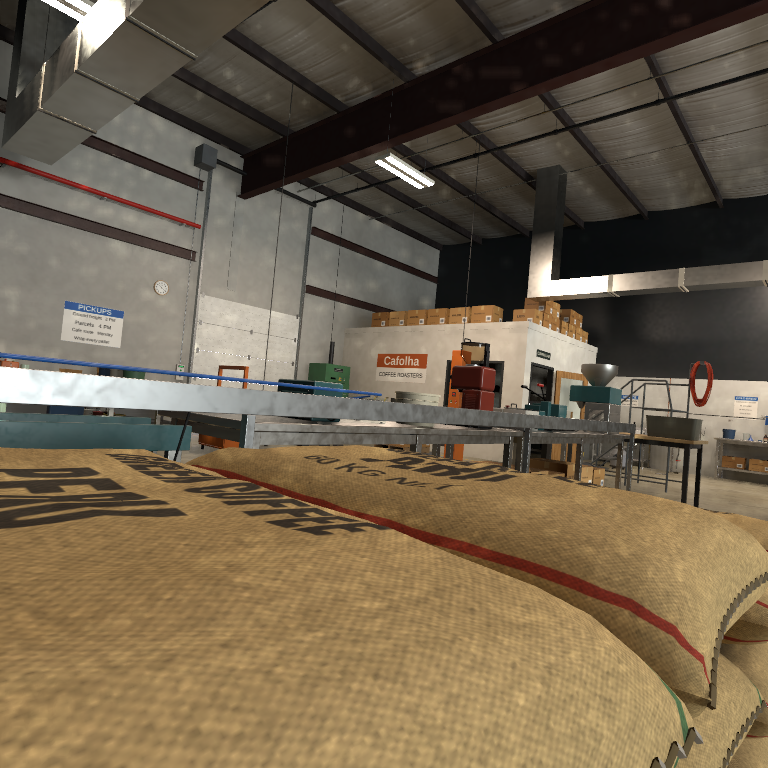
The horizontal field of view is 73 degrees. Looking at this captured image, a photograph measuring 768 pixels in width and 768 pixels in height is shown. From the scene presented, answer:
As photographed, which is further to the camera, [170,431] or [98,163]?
[98,163]

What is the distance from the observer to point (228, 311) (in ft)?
37.385

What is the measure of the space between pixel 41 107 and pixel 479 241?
12389mm

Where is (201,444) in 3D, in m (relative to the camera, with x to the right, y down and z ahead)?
(-2.934, 0.972, 8.282)

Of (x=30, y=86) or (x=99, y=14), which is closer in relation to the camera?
(x=99, y=14)

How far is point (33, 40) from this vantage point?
688.1cm

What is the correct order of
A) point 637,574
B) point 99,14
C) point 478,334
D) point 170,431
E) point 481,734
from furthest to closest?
point 478,334, point 99,14, point 170,431, point 637,574, point 481,734

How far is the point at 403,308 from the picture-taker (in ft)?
52.437

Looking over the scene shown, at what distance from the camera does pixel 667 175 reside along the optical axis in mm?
10959

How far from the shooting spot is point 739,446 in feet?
37.191

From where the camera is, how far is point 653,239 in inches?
506.65

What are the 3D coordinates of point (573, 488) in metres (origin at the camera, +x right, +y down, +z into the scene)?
(0.283, 0.156, 0.771)

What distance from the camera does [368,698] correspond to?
0.208 meters

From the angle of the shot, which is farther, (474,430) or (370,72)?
(370,72)

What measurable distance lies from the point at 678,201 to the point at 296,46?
9321 millimetres

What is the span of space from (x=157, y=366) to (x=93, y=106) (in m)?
5.476

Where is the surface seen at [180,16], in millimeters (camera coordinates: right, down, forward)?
(-1677, -3028, 4245)

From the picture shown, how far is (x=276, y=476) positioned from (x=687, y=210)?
1449.5 cm

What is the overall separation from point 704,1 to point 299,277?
931.7 cm

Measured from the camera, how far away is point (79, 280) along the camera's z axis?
9.214 meters

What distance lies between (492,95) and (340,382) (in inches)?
296.73

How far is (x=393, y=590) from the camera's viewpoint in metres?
0.300

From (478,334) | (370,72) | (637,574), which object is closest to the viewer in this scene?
(637,574)
